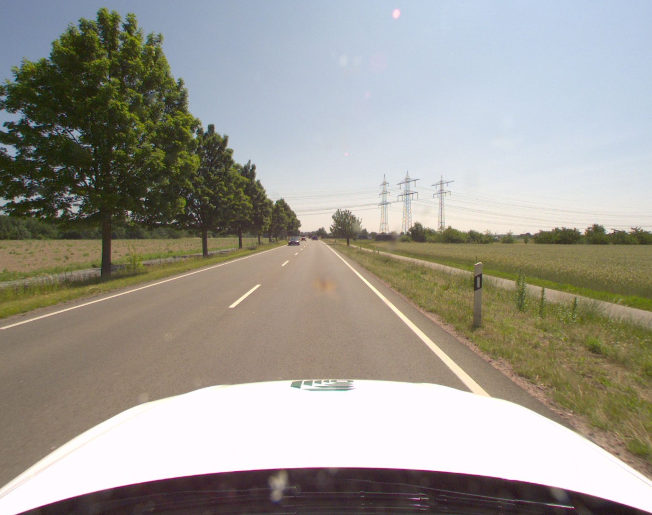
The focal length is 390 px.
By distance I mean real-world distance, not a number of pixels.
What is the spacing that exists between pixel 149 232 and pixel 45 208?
13.4 ft

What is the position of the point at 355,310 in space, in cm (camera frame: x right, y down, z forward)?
(59, 106, 803)

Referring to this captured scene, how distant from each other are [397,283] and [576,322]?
18.2 ft

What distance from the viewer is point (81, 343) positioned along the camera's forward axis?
572cm

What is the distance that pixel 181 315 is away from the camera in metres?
7.66

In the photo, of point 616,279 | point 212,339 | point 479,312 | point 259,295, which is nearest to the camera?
point 212,339

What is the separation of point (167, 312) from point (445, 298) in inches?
256

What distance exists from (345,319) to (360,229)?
62.7m

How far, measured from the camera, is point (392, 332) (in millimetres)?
6194

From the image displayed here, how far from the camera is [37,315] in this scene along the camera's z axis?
7742 mm

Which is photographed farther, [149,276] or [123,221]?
[123,221]

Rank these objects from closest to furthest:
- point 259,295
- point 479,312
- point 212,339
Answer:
1. point 212,339
2. point 479,312
3. point 259,295

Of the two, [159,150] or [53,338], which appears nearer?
[53,338]

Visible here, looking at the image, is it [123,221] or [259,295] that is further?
[123,221]

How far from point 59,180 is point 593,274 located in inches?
933

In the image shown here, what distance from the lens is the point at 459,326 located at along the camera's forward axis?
21.0 feet

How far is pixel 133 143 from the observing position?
14.0 m

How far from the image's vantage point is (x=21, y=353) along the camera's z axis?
5.13m

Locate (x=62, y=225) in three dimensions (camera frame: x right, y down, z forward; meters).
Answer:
(-11.70, -1.42, 16.72)

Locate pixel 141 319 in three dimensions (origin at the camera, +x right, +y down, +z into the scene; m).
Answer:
(-3.46, 1.15, 7.22)

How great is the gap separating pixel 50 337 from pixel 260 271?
454 inches

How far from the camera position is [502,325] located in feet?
22.1

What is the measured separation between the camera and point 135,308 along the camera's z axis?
8.46 m
